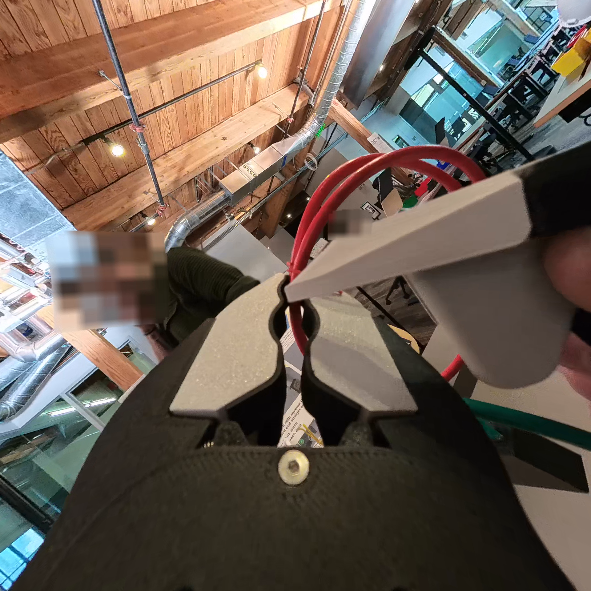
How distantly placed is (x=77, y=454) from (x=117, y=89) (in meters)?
5.445

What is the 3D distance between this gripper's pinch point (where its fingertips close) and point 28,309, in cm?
285.1

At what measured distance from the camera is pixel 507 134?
278.6 centimetres

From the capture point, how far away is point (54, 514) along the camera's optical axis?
13.298ft

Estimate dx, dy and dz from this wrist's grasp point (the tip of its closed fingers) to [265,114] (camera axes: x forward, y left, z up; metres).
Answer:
(3.604, 0.458, 2.732)

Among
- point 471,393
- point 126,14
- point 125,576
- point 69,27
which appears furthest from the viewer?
point 126,14

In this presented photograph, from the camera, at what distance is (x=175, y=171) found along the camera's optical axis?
10.032 feet

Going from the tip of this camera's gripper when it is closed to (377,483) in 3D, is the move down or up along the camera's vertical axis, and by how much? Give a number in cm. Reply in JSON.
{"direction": "down", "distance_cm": 4.6}

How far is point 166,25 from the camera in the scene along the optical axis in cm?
204.4

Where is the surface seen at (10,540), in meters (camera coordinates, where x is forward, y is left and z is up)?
(3.672, 4.223, -3.631)

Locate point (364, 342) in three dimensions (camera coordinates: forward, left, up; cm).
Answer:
(8.3, -2.3, -1.6)

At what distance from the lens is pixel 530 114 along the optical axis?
4392mm

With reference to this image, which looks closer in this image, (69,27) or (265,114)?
(69,27)

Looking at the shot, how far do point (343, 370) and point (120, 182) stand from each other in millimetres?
3652

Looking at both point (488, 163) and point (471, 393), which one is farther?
point (488, 163)

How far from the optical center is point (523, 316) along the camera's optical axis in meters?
0.066

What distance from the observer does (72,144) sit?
222.3cm

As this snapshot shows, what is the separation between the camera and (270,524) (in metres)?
0.042

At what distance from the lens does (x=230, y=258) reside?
494.2 cm

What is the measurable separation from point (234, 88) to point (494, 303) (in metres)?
4.218

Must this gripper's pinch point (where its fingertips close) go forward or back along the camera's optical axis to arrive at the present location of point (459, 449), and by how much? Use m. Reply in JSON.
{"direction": "back", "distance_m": 0.087}

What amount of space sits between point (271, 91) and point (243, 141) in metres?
1.091

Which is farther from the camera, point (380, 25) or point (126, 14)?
point (380, 25)

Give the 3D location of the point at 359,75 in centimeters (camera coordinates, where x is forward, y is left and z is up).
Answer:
(386.2, -99.0, 343.0)

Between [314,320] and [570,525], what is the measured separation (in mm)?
396

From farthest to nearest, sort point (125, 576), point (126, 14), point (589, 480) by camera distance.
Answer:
1. point (126, 14)
2. point (589, 480)
3. point (125, 576)

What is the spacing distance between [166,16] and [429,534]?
3.315m
